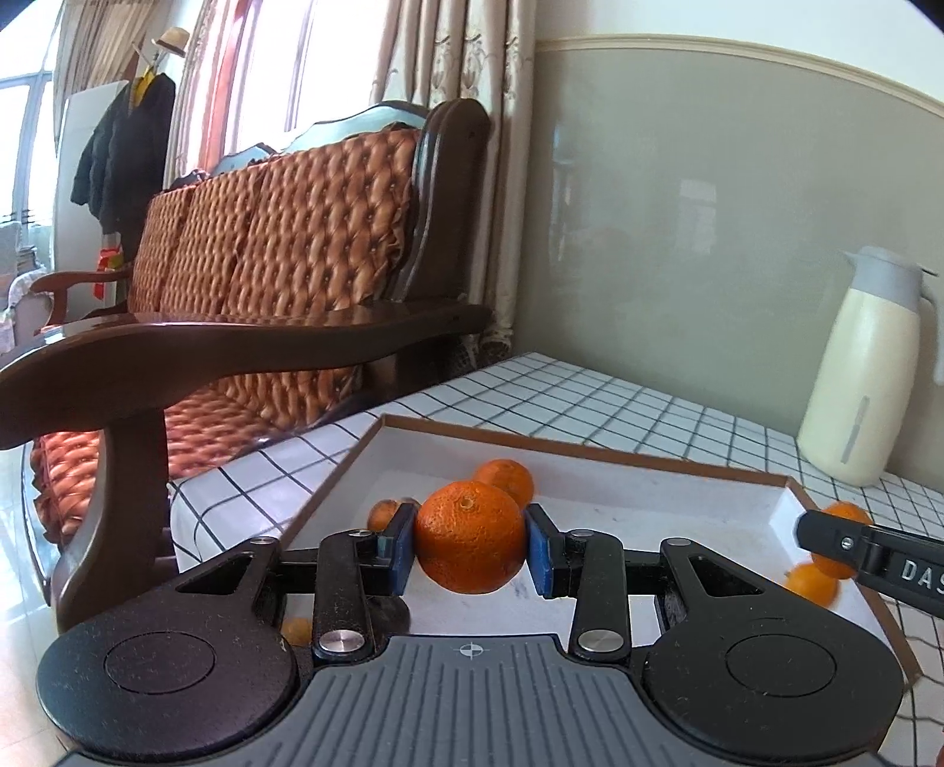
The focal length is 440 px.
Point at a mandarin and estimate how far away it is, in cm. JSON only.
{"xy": [804, 579], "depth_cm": 20.3}
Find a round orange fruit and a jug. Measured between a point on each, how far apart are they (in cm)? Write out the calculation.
Round orange fruit: at (470, 539), depth: about 12.1 cm
Jug: at (850, 427), depth: about 35.5 cm
Gap across the image: about 42.0 cm
Depth gap = 35.5 - 12.1 = 23.4 cm
Straight-line distance = sqrt(gap across the image^2 + depth gap^2) = sqrt(42.0^2 + 23.4^2) = 48.1 cm
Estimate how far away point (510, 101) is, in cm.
58.3
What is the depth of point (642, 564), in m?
0.090
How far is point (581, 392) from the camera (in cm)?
55.1
